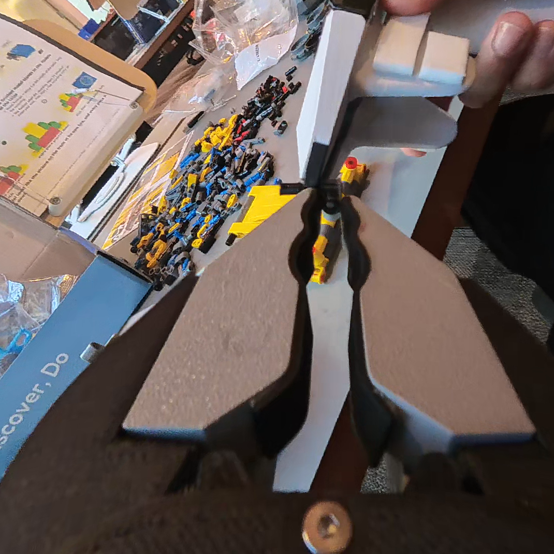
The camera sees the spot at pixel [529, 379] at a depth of 6.9 centimetres.
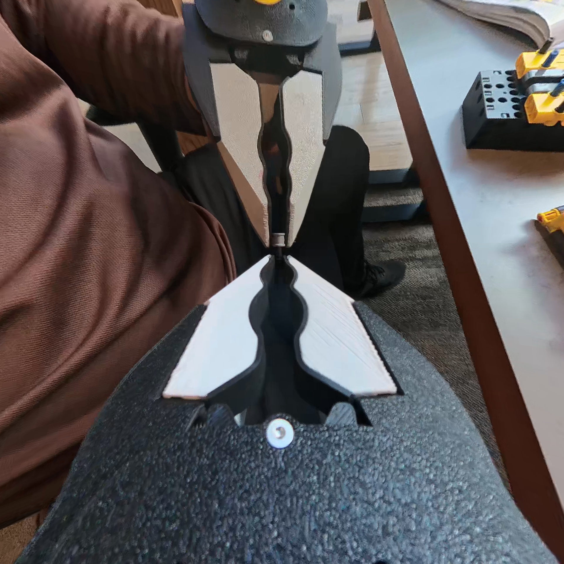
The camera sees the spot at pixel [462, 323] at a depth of 16.8 centimetres.
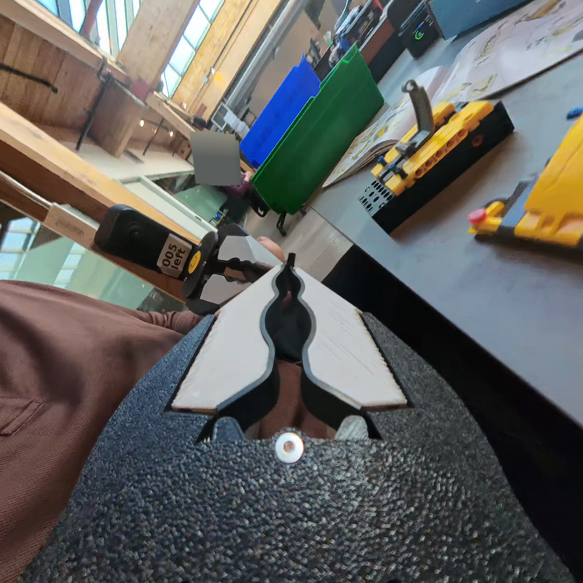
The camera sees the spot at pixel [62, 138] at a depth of 362.6 centimetres.
